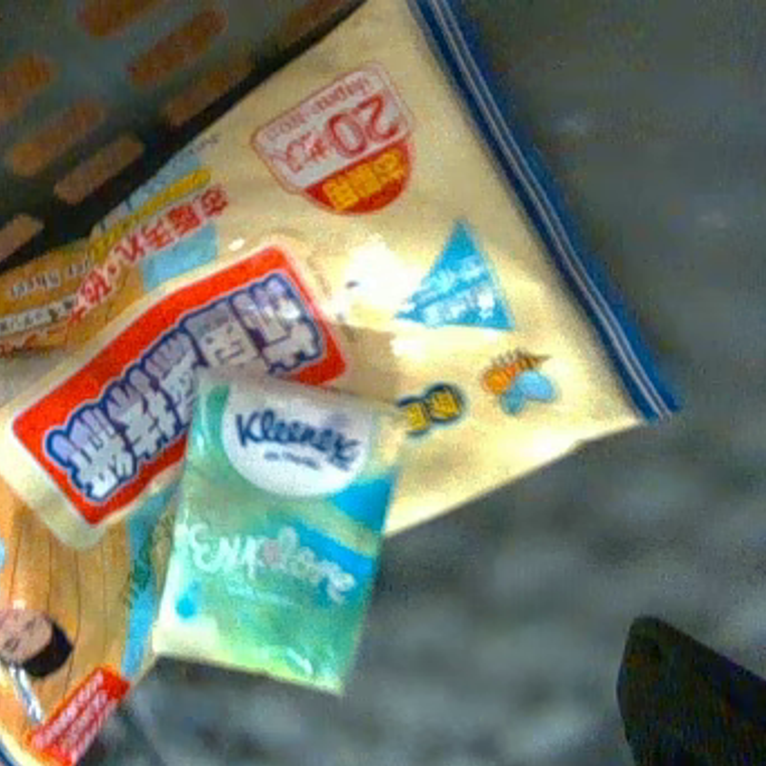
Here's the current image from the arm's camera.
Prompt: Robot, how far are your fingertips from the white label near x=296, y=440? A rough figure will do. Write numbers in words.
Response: eight centimetres

